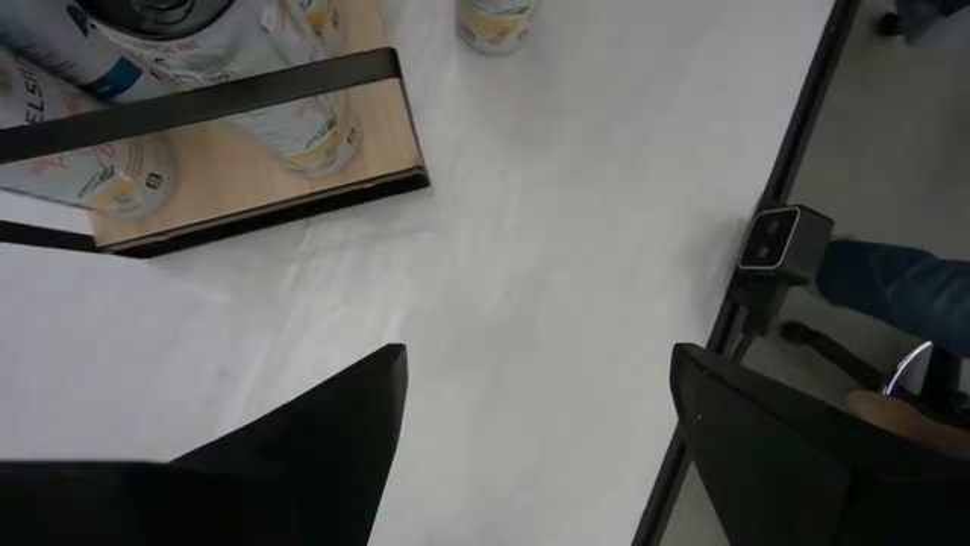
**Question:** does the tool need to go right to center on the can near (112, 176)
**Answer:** No

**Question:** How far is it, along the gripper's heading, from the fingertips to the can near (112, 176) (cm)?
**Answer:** Looking down the gripper's axis, the fingertips are behind the can near (112, 176) by 15.2 cm.

